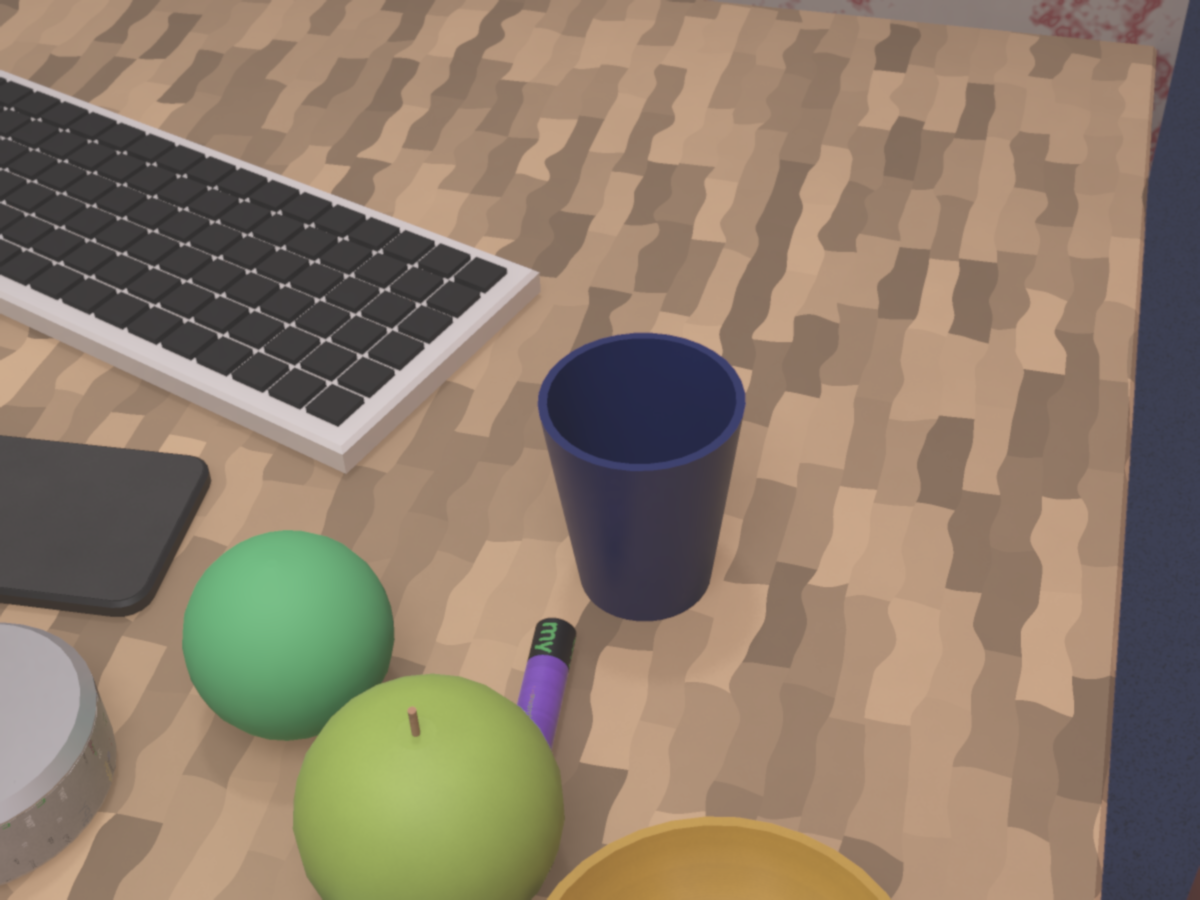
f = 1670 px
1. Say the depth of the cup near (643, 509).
52.6 centimeters.
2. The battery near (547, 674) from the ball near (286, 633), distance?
8.9 centimeters.
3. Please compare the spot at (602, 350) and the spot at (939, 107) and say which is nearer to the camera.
The spot at (602, 350).
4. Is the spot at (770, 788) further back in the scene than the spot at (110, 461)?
No.
